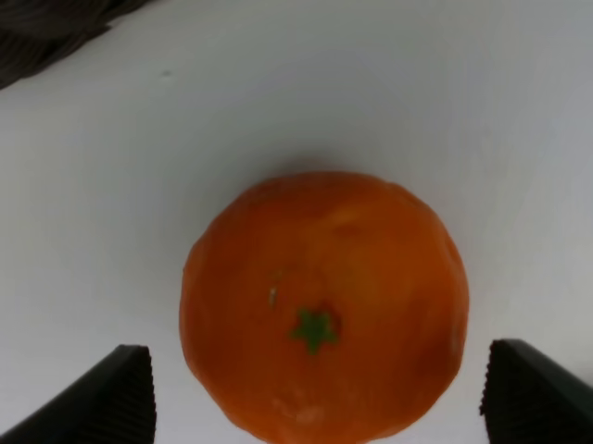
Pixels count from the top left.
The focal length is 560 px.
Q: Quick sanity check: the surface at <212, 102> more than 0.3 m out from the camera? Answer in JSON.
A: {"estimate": false}
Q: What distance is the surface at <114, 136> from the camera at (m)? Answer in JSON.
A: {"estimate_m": 0.180}
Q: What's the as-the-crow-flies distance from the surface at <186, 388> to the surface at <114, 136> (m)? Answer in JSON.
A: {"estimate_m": 0.086}
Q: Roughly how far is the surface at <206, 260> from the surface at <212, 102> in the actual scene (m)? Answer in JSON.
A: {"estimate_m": 0.057}
